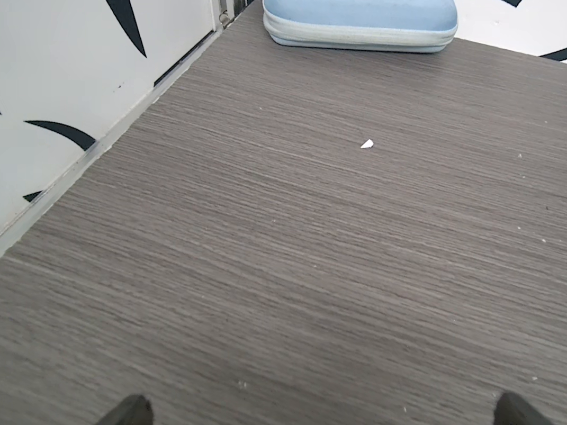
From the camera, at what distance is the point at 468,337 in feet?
0.55

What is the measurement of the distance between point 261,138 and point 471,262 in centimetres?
15.7

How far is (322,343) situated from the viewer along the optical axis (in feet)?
0.54

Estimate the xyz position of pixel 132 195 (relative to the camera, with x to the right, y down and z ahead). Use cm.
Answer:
(-9.1, -1.0, 22.3)

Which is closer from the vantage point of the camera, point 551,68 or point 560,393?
point 560,393

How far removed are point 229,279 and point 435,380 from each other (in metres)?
0.11

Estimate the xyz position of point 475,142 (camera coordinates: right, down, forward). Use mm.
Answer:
(147, -49, 262)

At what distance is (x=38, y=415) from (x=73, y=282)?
2.27 inches

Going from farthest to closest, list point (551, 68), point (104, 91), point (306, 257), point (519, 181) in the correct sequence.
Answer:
point (551, 68), point (104, 91), point (519, 181), point (306, 257)

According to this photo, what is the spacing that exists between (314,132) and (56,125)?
199 mm

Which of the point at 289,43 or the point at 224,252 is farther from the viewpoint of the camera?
the point at 289,43

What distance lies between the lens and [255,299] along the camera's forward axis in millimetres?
180

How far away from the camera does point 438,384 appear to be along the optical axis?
0.505ft

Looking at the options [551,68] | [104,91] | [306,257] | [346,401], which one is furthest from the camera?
[551,68]

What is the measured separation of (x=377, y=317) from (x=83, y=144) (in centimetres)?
28.0

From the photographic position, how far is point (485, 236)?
20.6cm

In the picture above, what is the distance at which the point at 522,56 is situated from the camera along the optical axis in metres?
0.36

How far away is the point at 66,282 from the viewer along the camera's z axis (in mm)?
185

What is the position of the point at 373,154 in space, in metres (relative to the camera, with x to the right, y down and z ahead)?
(0.065, -0.038, 0.250)

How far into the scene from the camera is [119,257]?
0.640 ft

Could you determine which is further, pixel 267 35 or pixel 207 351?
pixel 267 35

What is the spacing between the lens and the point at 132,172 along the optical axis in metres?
0.23

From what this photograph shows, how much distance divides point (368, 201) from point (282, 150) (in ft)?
0.23
